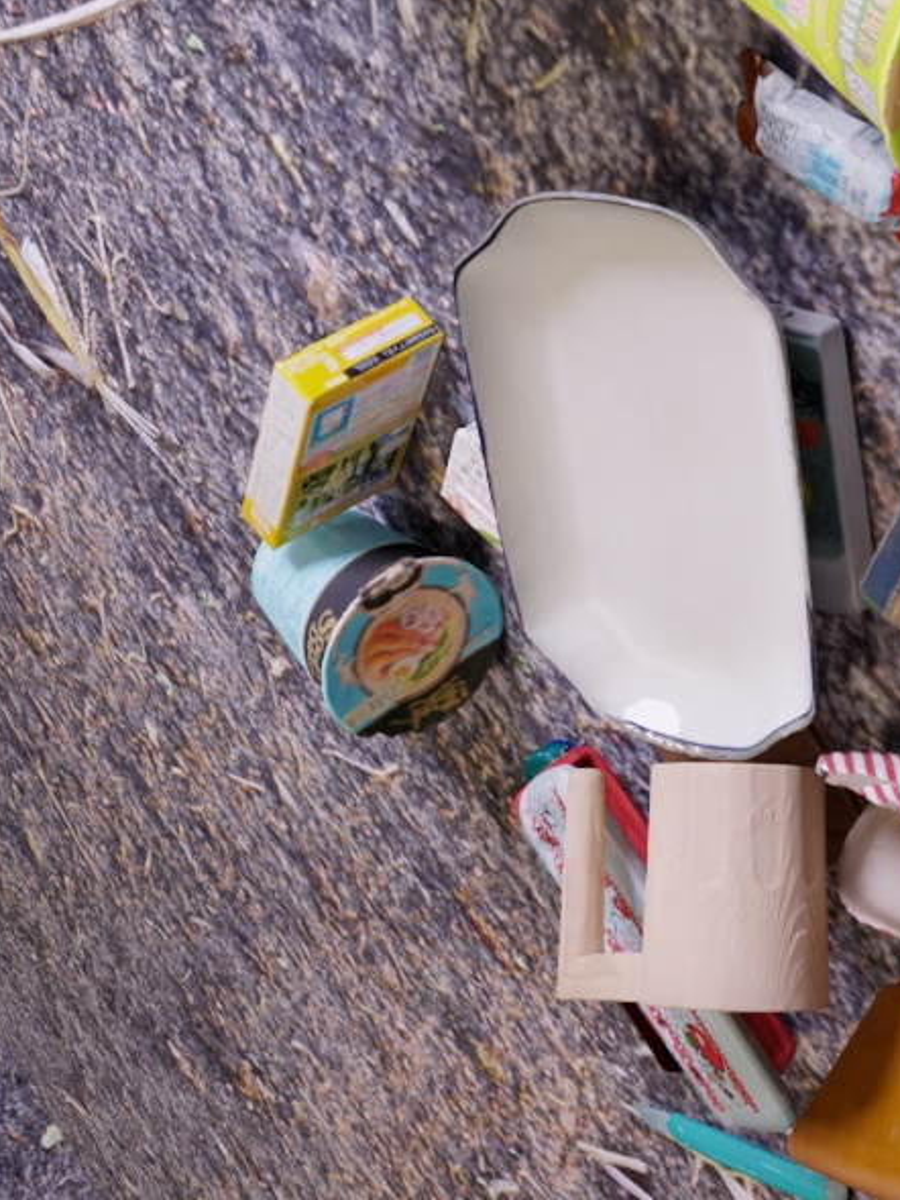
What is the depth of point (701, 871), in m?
0.791
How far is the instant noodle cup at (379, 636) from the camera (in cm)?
103.7
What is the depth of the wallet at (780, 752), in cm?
90.1
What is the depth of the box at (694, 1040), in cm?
93.3
